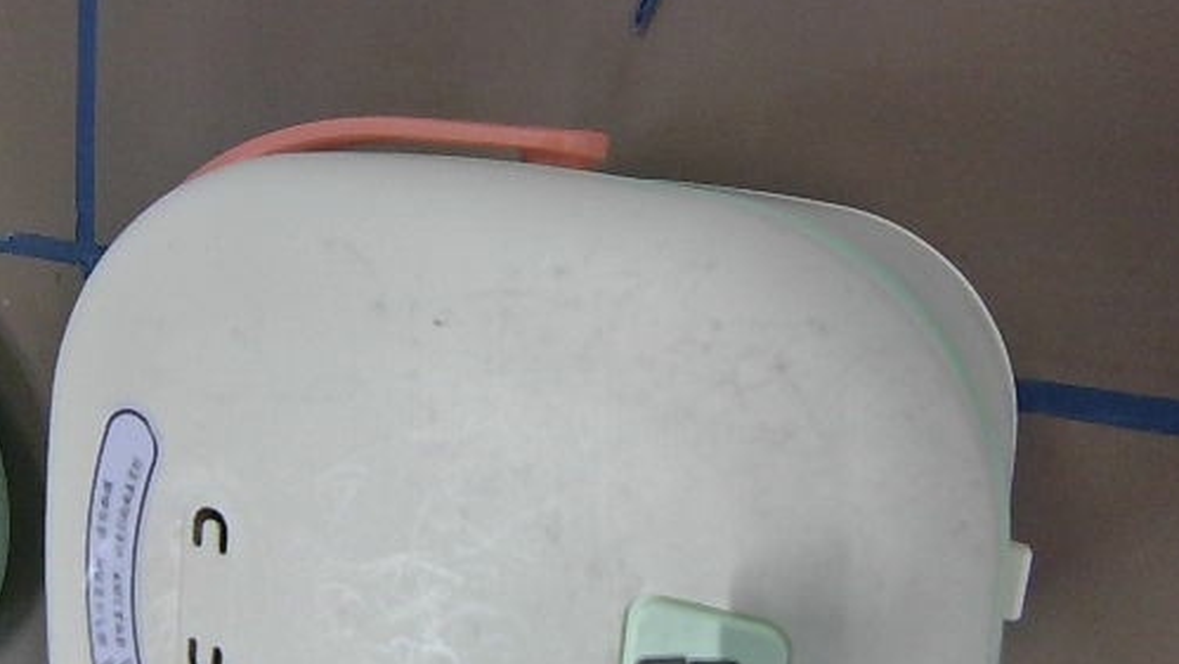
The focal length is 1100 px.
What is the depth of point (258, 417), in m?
0.193
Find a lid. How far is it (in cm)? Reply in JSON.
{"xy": [461, 476], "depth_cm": 17.9}
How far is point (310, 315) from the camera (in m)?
0.189
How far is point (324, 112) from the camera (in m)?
0.405
